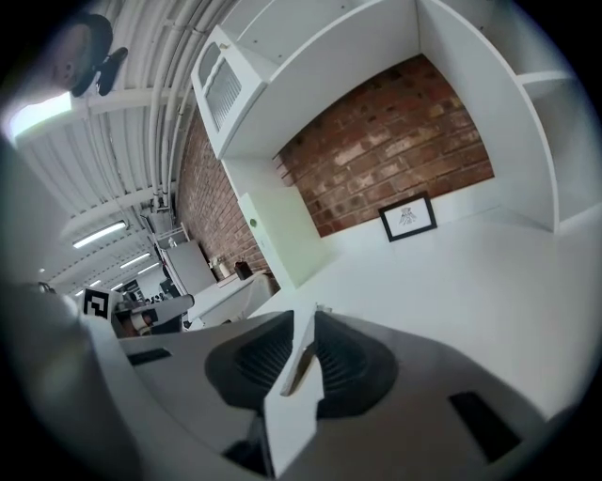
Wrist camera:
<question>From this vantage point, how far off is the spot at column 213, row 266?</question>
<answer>Depth: 1.490 metres.</answer>
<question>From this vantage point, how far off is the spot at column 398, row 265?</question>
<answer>Depth: 0.284 metres.</answer>
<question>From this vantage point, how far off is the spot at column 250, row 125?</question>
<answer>Depth: 0.337 metres.</answer>
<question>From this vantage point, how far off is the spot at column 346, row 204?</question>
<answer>Depth: 0.557 metres.</answer>
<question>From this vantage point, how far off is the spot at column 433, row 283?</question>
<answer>Depth: 0.181 metres.</answer>
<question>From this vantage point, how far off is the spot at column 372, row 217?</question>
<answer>Depth: 0.518 metres.</answer>
